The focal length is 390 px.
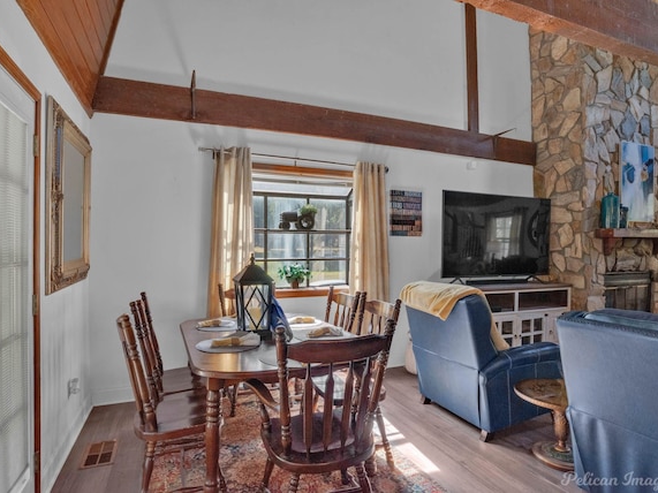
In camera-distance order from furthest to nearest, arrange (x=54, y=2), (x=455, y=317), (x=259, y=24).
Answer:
(x=259, y=24)
(x=455, y=317)
(x=54, y=2)

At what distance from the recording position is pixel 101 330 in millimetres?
3224

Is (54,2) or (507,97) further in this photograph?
(507,97)

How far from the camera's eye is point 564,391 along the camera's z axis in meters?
2.40

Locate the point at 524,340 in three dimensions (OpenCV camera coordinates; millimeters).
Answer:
(2228, 1070, 4528)

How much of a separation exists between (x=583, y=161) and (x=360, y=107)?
2.77 metres

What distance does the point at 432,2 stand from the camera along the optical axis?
4.65 m

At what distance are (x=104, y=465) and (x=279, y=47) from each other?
12.3ft

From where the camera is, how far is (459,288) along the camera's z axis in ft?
8.65

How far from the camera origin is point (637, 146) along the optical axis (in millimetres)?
5110

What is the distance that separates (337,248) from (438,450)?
2374mm

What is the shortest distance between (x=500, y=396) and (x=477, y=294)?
0.70m

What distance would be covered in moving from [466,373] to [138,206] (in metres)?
2.90

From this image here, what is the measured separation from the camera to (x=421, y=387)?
3284 millimetres

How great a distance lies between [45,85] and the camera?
2.09 metres

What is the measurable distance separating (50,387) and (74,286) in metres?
0.80

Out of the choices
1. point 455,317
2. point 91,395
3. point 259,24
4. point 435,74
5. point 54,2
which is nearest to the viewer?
point 54,2

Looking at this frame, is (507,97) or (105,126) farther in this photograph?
(507,97)

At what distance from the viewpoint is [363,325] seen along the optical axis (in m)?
2.95

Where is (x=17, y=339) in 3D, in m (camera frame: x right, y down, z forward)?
(-1.39, 0.41, 1.72)

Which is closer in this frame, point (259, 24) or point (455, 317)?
point (455, 317)

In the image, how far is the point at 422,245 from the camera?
4.54 meters

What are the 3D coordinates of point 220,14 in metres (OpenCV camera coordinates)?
(-1.01, -2.17, 3.64)
